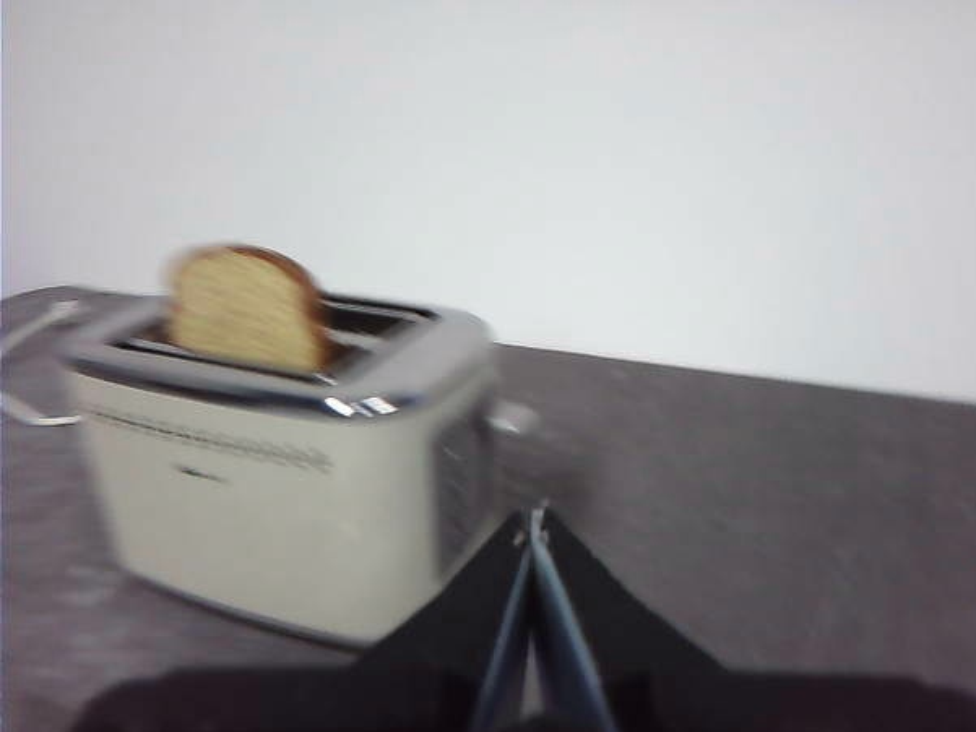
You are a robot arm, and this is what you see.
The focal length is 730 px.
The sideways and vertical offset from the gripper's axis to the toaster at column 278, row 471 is 5 inches left and 4 inches down.
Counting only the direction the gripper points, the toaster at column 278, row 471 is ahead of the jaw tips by 10 inches.
